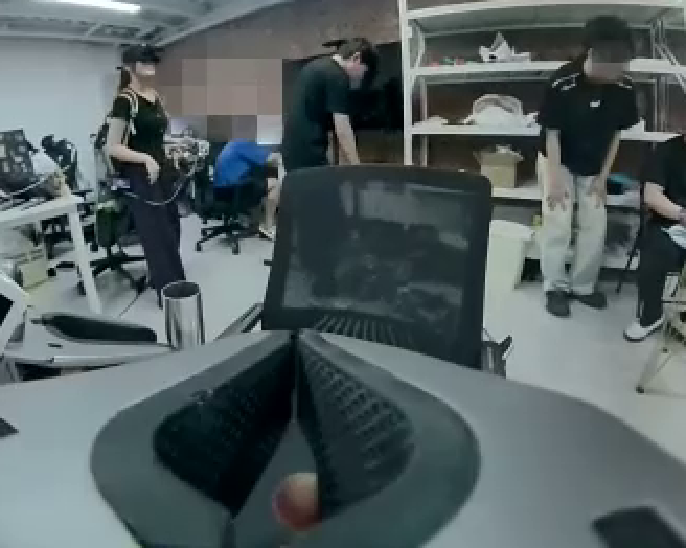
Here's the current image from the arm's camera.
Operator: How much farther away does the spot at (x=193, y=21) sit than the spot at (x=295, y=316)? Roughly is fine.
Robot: 8 ft.
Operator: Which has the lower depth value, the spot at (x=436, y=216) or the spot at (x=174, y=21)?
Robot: The spot at (x=436, y=216).
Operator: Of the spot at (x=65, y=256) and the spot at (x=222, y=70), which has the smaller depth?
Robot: The spot at (x=65, y=256).
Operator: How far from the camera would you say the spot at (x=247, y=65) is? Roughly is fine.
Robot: 11 ft.
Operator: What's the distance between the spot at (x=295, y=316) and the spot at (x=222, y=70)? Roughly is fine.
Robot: 14 ft.
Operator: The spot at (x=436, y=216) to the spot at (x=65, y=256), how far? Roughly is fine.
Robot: 11 ft.
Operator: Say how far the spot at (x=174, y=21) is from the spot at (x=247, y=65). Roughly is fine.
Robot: 6 ft.
